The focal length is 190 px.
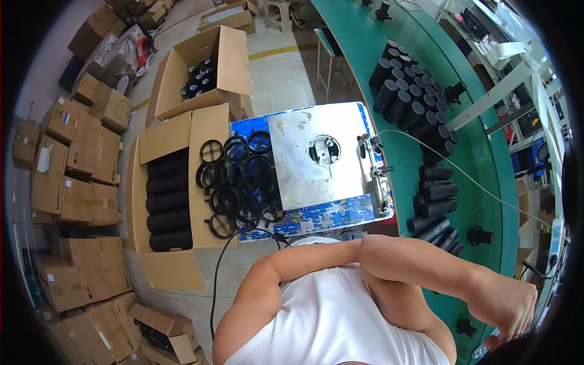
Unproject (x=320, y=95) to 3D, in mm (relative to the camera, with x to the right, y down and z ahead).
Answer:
(249, -771, 1479)

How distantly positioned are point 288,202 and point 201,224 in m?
0.370

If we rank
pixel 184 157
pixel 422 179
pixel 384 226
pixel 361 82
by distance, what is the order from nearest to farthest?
pixel 422 179 → pixel 361 82 → pixel 184 157 → pixel 384 226

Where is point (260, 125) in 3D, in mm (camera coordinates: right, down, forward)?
(-128, -246, 738)

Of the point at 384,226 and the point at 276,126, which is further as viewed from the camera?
the point at 384,226

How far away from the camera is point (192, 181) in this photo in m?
0.682

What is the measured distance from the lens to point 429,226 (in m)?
0.568

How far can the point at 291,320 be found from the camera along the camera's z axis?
212mm

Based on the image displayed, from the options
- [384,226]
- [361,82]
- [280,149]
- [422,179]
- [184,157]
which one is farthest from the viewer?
[384,226]

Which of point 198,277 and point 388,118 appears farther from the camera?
point 198,277

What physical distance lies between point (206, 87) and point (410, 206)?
1.293 metres

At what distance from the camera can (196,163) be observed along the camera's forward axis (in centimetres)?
69.2

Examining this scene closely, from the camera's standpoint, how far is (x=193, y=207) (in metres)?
0.664

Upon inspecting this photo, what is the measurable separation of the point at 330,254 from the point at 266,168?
424 millimetres

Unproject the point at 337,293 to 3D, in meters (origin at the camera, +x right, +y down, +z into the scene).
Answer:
(0.080, 0.189, 0.281)

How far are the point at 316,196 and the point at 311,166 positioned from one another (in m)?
0.087

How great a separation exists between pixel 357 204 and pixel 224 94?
0.797 m

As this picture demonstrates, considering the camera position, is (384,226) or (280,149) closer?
(280,149)

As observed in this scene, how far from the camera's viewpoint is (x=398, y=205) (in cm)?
63.5

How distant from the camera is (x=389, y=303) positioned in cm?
21.5

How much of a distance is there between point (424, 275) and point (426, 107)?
62.3 centimetres

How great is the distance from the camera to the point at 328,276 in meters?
0.337

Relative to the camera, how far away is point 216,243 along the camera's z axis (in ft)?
2.092
